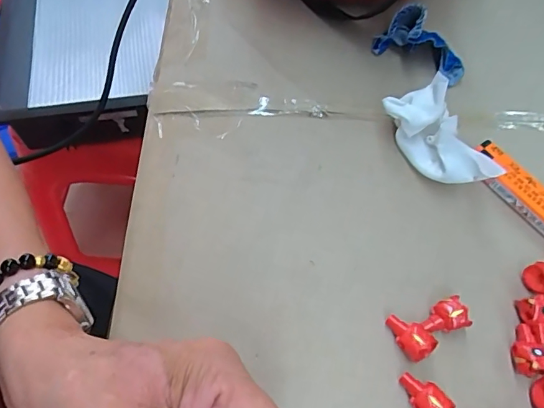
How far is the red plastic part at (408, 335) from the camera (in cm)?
24.7
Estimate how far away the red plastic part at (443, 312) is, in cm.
25.1
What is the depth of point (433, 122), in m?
0.279
